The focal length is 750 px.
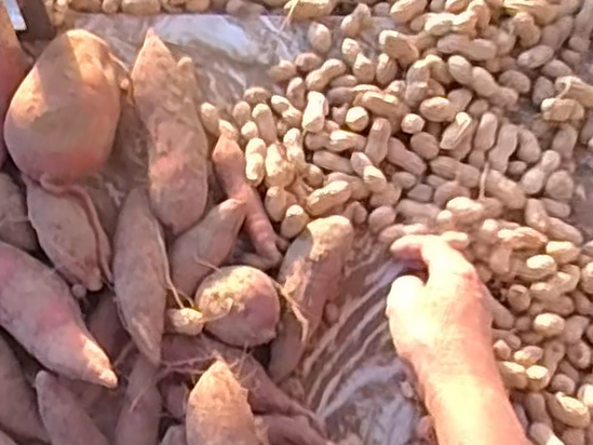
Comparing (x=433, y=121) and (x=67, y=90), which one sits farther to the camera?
(x=433, y=121)

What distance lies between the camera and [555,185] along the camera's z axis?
1.978ft

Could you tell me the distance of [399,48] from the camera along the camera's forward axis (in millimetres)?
596

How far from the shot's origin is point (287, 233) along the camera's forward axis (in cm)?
56.1

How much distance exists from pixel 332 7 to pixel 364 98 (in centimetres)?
8.9

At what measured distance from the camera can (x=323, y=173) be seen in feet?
1.90

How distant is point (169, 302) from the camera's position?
514mm

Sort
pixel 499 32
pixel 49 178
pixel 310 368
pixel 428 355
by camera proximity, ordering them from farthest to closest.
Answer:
pixel 499 32
pixel 310 368
pixel 49 178
pixel 428 355

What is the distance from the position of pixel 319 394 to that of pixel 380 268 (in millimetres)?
103

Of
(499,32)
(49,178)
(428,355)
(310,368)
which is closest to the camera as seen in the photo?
(428,355)

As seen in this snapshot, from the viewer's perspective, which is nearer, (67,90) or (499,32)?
(67,90)

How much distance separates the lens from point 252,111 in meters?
0.58

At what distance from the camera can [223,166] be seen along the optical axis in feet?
1.83

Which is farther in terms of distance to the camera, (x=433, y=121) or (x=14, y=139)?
(x=433, y=121)

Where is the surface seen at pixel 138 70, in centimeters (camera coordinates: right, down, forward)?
(-11.9, -11.4, 55.1)

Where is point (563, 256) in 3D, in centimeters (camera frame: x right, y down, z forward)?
(18.4, 2.3, 57.9)

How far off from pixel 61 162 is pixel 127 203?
0.06 m

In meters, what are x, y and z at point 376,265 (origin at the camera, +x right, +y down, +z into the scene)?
(0.056, 0.031, 0.581)

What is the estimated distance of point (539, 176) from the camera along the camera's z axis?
0.60 metres

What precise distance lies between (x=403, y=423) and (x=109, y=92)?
314mm

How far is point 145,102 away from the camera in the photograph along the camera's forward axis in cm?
54.2

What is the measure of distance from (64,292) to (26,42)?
0.694ft

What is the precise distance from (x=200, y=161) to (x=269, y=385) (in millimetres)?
162
